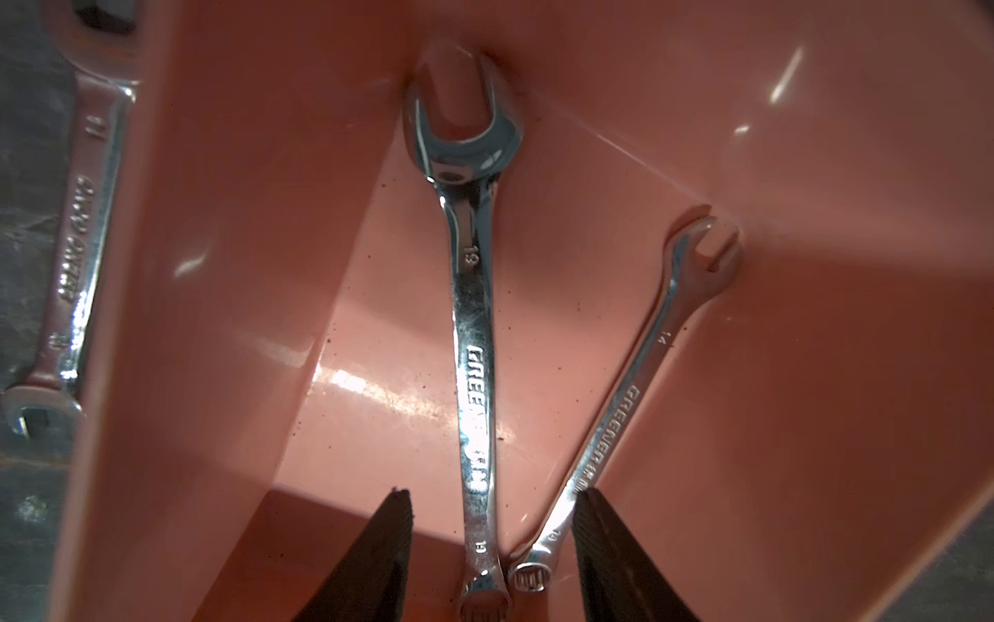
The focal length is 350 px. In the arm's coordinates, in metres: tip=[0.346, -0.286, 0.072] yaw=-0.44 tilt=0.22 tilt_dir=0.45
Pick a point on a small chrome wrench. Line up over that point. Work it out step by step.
Small chrome wrench: at (695, 281)
Spot straight below the gripper: (476, 402)
Offset right in the picture ~ 0.086 m
Offset up in the picture ~ 0.044 m
Picture right, in the arm's axes = (cos(yaw), sin(yaw)) = (cos(-0.44), sin(-0.44)) = (0.905, -0.426)
Picture up, in the arm's axes = (-sin(yaw), cos(yaw)) = (0.426, 0.905)
Move = offset right * picture right + offset up * picture up = 0.086 * (0.905, -0.426) + 0.044 * (0.426, 0.905) = (0.097, 0.003) m
Target = tip + move = (0.346, -0.286) + (0.097, 0.003) = (0.443, -0.283) m
Distance to move = sqrt(0.097**2 + 0.003**2) = 0.097 m
Lined up to begin with (within 0.02 m)? 0.097 >= 0.02, so no
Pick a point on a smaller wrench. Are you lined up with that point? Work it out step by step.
Smaller wrench: at (101, 55)
Spot straight below the gripper: (476, 402)
Offset right in the picture ~ -0.101 m
Offset up in the picture ~ 0.111 m
Picture right, in the arm's axes = (cos(yaw), sin(yaw)) = (cos(-0.44), sin(-0.44)) = (0.905, -0.426)
Picture up, in the arm's axes = (-sin(yaw), cos(yaw)) = (0.426, 0.905)
Move = offset right * picture right + offset up * picture up = -0.101 * (0.905, -0.426) + 0.111 * (0.426, 0.905) = (-0.044, 0.143) m
Target = tip + move = (0.346, -0.286) + (-0.044, 0.143) = (0.302, -0.143) m
Distance to move = sqrt((-0.044)**2 + 0.143**2) = 0.150 m
Lined up (within 0.02 m)? 0.150 >= 0.02, so no
